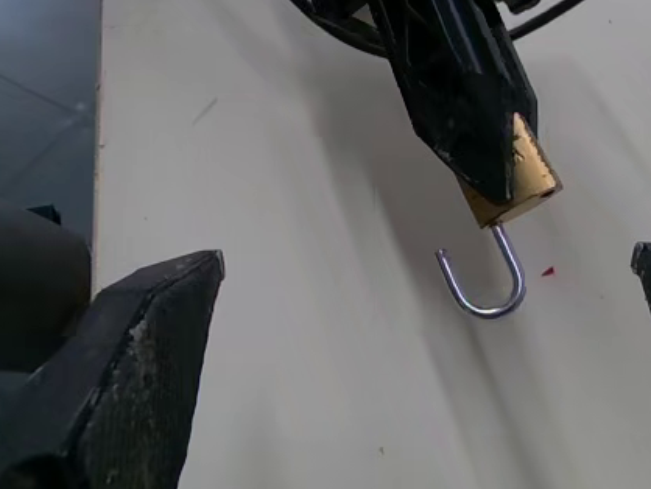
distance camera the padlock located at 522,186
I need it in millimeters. 146 mm
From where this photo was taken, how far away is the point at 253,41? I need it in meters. 0.279 m
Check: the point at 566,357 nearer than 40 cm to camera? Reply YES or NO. YES
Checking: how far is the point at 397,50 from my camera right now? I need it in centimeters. 16.3 cm
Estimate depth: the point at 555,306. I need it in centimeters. 22.0 cm
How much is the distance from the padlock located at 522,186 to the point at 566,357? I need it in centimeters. 9.1 cm
